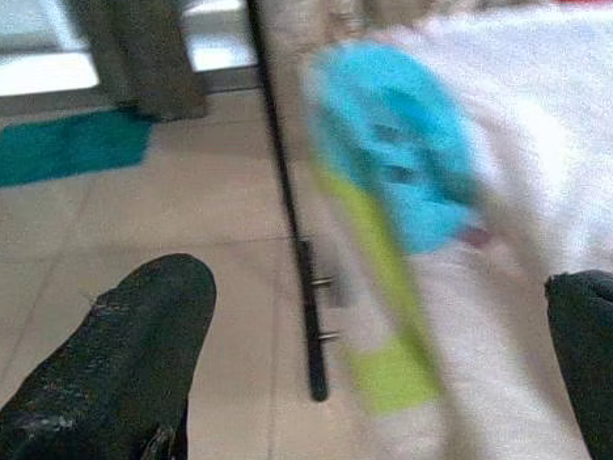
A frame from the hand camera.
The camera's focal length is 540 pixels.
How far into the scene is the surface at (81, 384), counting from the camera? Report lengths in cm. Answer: 6.1 cm
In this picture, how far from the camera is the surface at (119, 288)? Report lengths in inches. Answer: 3.3 in
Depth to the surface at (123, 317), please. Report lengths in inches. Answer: 2.8 in
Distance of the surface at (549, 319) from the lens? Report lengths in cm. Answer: 9.4 cm
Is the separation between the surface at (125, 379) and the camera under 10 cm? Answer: yep
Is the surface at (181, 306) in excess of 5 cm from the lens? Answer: yep
